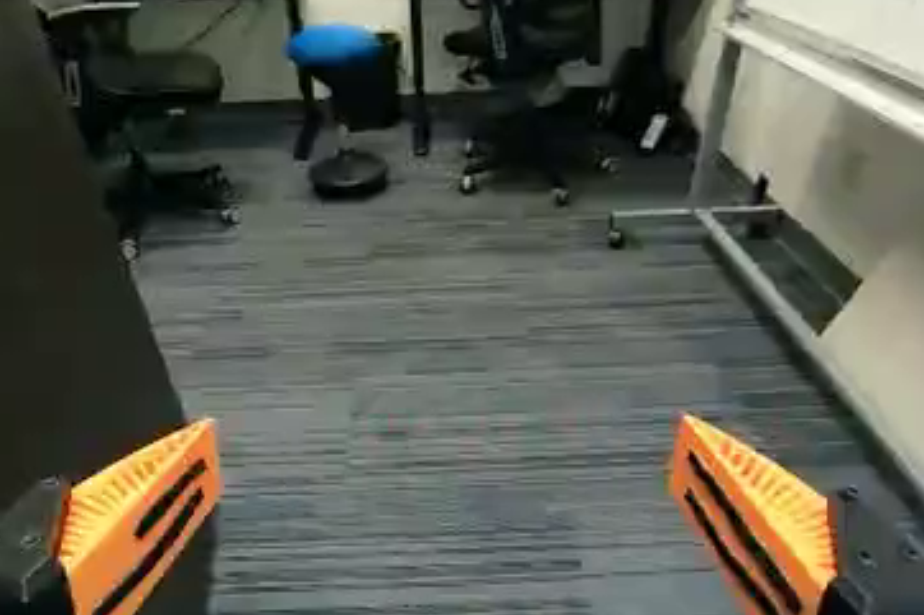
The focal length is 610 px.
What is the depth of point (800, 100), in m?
1.837
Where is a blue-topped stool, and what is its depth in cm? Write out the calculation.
Pixel: (353, 59)
Edge pixels: (343, 24), (343, 197)
Apparent size = 197 - 24 = 173 px
Physical size ≈ 61.1 cm
Depth = focal length * physical size / apparent size = 610 * 61.1 / 173 = 215.4 cm
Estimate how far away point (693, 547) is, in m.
1.104
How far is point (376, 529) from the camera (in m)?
1.168
